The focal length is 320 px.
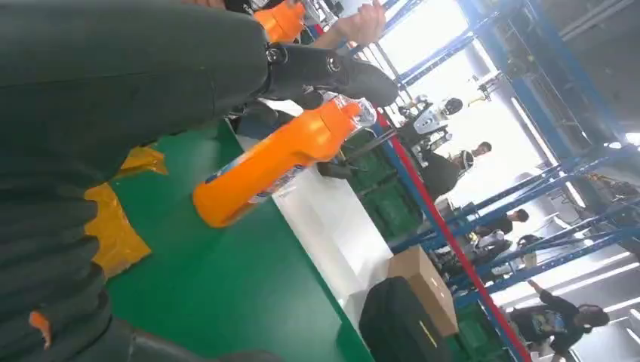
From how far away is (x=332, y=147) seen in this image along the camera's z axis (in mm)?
409

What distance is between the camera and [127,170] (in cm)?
40.8

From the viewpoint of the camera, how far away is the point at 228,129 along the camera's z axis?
2.234 feet

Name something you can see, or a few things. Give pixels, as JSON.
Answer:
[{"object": "bottle", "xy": [272, 161]}]
